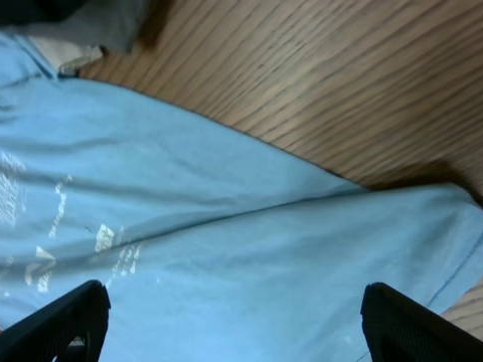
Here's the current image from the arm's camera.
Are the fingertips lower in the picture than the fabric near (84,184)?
Yes.

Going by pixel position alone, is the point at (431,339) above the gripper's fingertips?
No.

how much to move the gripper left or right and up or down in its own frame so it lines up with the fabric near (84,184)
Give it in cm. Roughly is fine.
Left: 15 cm, then down: 7 cm.

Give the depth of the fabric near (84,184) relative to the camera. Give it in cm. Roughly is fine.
Roughly 32 cm.

